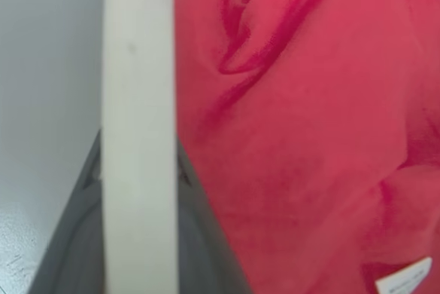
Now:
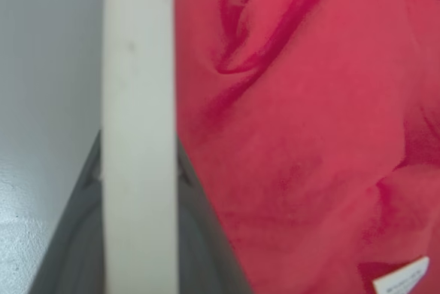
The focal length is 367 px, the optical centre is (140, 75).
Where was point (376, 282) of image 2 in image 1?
[378, 282]
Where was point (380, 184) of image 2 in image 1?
[383, 184]
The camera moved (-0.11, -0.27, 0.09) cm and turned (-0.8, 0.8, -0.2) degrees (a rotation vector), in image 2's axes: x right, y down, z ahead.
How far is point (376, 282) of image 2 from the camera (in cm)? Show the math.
In image 1: (378, 282)
Lens distortion: too large to triangulate
Depth ≈ 14.2 cm
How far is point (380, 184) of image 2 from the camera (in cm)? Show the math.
In image 1: (383, 184)
Lens distortion: too large to triangulate
Depth ≈ 14.0 cm
